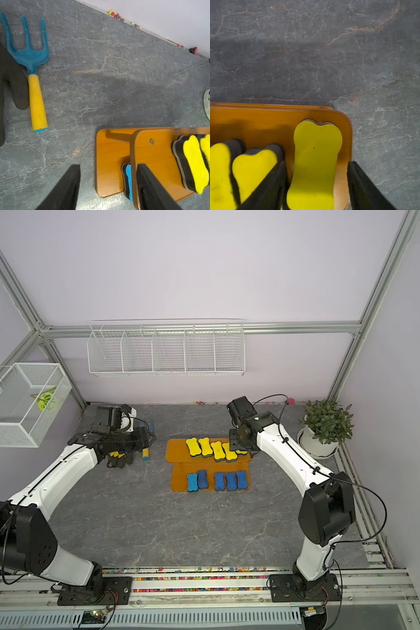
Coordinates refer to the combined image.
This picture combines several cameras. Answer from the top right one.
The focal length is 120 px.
**To reach the end yellow eraser at pixel 317,138, how far do I go left or right, up or down, forward or back? Measure in centimeters. A rough figure will do. Use a full sentence.**
In gripper coordinates, the offset from the fingertips to the end yellow eraser at pixel 317,138 is 0 centimetres to the right, 2 centimetres up and 1 centimetre forward.

